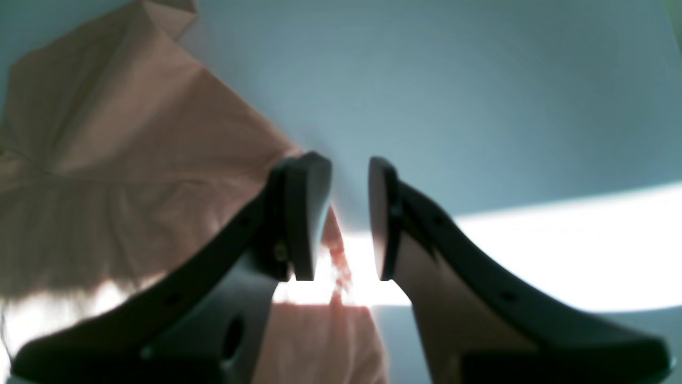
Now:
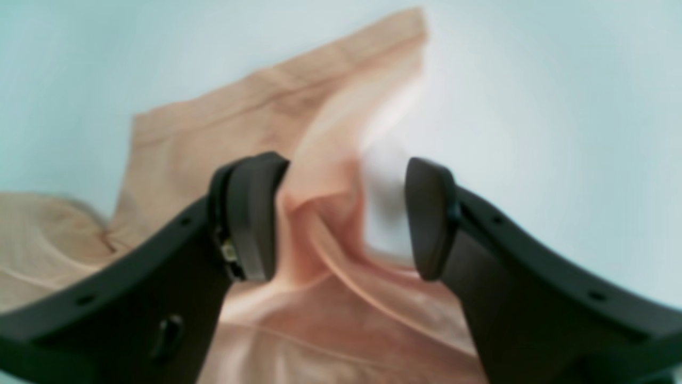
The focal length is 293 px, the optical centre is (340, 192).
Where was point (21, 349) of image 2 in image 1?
on the gripper
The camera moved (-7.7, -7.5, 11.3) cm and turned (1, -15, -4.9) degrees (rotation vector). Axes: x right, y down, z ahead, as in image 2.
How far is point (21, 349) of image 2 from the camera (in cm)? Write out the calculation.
In image 1: it moves with the camera, so can't triangulate
Estimated depth ≈ 4.2 cm
